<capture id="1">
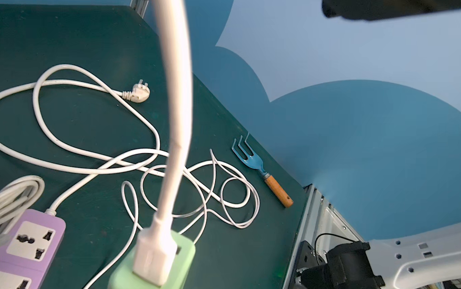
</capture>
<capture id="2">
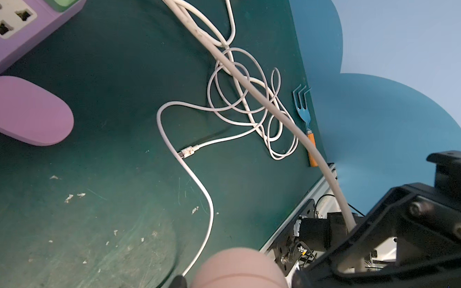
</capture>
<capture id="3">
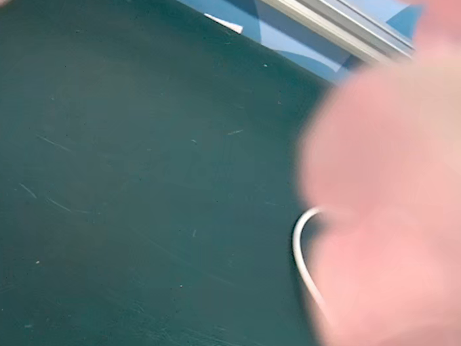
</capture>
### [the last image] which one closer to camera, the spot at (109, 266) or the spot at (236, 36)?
the spot at (109, 266)

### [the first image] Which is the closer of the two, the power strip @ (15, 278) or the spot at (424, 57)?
the power strip @ (15, 278)

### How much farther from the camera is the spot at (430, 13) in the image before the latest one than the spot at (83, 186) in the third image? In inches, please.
6.8 inches

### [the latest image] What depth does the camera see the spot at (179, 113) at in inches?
16.2 inches

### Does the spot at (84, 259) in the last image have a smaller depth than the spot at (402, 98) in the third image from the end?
yes

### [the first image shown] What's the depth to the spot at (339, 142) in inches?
24.4 inches

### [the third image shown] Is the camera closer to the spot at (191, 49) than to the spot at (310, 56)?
yes

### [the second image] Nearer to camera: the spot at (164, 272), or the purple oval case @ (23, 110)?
the purple oval case @ (23, 110)

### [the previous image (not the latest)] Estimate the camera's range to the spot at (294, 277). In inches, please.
3.5 inches

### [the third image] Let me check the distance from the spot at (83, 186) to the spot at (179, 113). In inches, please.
4.8 inches

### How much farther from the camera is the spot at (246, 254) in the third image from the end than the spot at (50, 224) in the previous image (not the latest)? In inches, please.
8.2 inches

